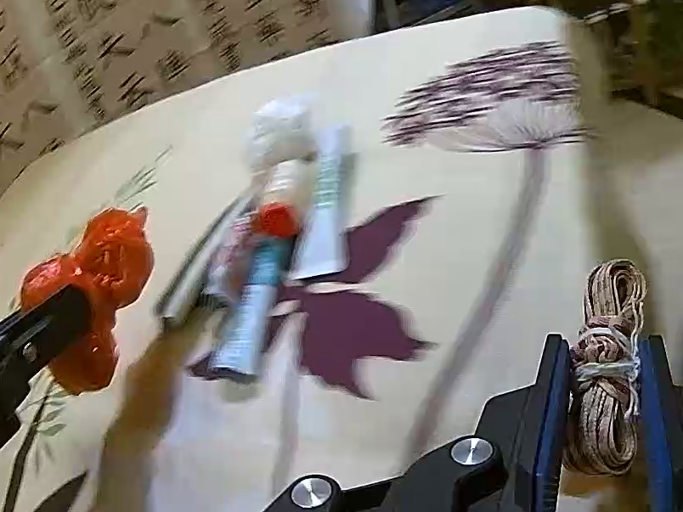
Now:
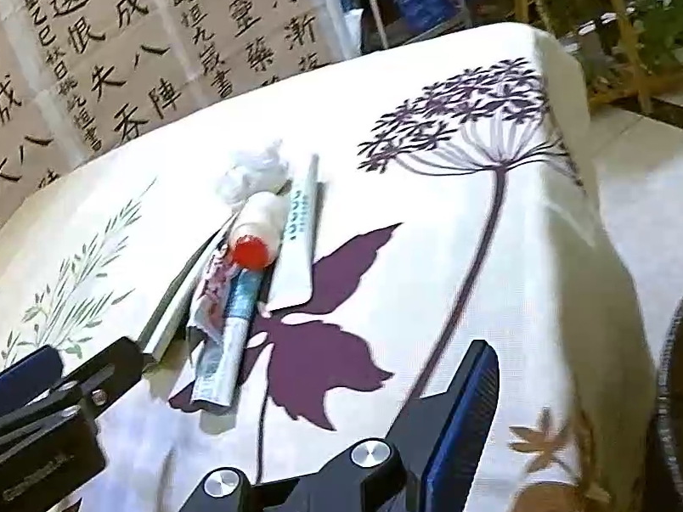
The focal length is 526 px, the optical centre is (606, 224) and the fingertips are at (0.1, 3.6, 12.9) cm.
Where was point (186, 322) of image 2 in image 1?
[205, 290]
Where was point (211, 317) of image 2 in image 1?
[235, 284]
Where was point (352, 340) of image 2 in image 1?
[387, 310]
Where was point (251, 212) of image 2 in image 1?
[278, 180]
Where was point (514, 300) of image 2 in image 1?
[555, 276]
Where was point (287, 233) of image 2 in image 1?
[315, 202]
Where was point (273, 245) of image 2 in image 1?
[302, 214]
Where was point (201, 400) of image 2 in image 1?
[224, 368]
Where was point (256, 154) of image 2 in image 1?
[283, 121]
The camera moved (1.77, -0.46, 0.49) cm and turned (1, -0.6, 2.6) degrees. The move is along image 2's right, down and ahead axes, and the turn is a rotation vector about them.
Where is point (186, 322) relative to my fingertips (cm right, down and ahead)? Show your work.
In image 1: (205, 290)
Lens distortion: too large to triangulate
Depth: about 18.5 cm
Right of the camera: about -19.8 cm
Down from the camera: about 4.6 cm
From the fingertips = (right, down, depth) - fingertips = (-19.8, 4.6, 18.5) - (0.1, 3.6, 12.9) = (-19.9, 1.0, 5.6) cm
Between the fingers? no
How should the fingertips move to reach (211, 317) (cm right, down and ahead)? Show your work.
In image 1: (235, 284)
Lens distortion: too large to triangulate
Depth: about 17.1 cm
Right of the camera: about -16.4 cm
Down from the camera: about 3.9 cm
From the fingertips = (right, down, depth) - fingertips = (-16.4, 3.9, 17.1) - (0.1, 3.6, 12.9) = (-16.5, 0.3, 4.2) cm
Between the fingers? no
